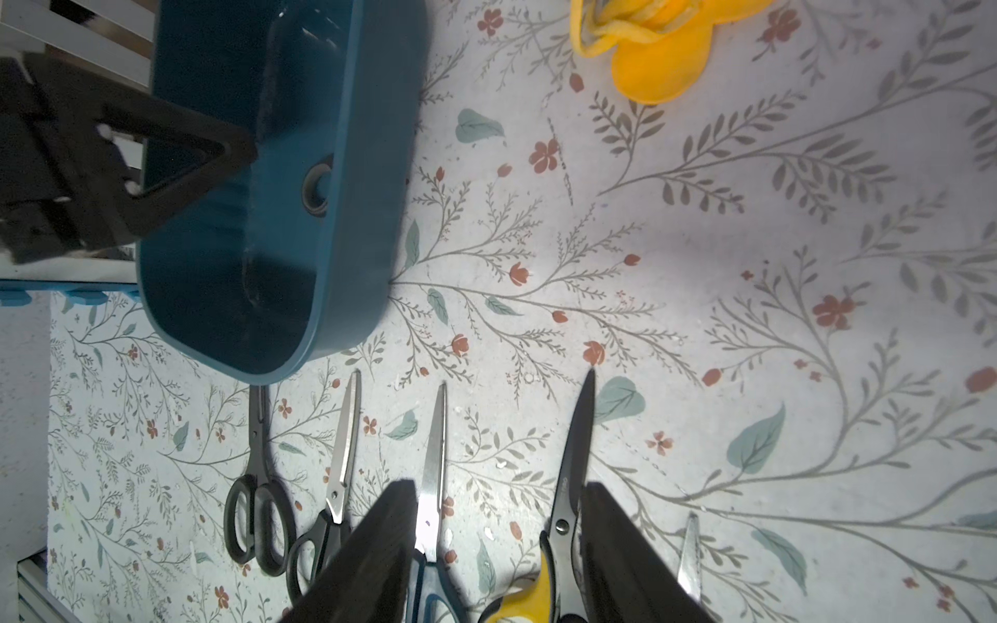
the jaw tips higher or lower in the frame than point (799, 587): higher
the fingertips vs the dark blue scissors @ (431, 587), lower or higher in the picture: higher
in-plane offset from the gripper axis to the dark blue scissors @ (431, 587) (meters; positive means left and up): +0.039, -0.149
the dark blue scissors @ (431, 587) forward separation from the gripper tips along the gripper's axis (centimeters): 5.4
